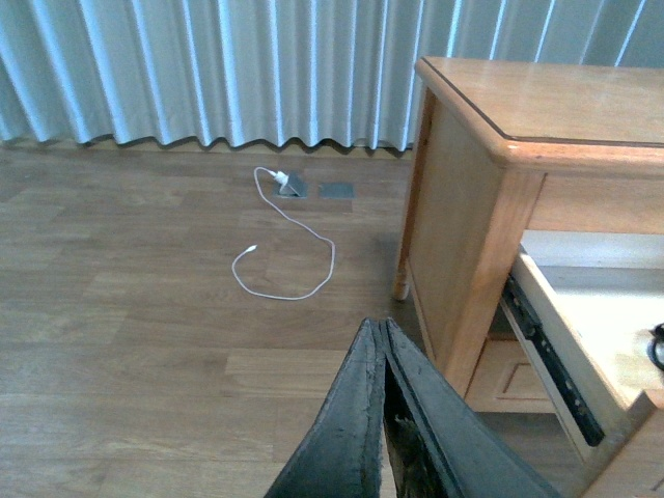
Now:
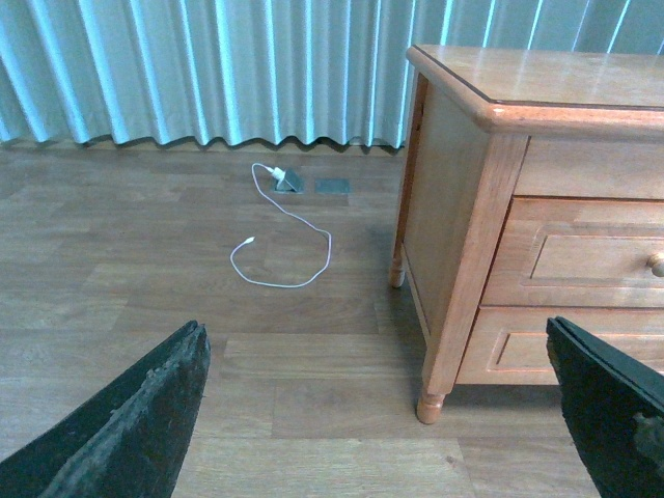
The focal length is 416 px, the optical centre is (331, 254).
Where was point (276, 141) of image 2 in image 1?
[279, 143]
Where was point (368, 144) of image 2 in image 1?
[373, 147]
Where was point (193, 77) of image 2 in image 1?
[195, 77]
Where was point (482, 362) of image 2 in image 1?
[489, 391]
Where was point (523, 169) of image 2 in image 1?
[538, 205]
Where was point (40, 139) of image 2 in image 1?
[41, 138]
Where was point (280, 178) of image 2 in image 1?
[283, 183]
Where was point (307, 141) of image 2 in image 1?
[311, 143]
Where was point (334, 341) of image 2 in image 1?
[337, 358]
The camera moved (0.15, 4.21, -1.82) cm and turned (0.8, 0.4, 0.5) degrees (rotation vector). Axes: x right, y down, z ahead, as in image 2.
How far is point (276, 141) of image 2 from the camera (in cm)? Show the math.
Match in image 1: (279, 143)
Lens distortion: small
Corrected for the turn = (279, 143) rotated by (-0.8, -0.4, -0.5) degrees = (275, 150)
Shift in y = 150 - 141 = 9 px, too small to triangulate
Depth ~ 181.2 cm
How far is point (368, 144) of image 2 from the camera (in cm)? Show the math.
Match in image 1: (373, 147)
Lens distortion: small
Corrected for the turn = (373, 147) rotated by (-0.8, -0.4, -0.5) degrees = (369, 153)
Shift in y = 153 - 144 = 9 px, too small to triangulate
Depth ~ 186.8 cm
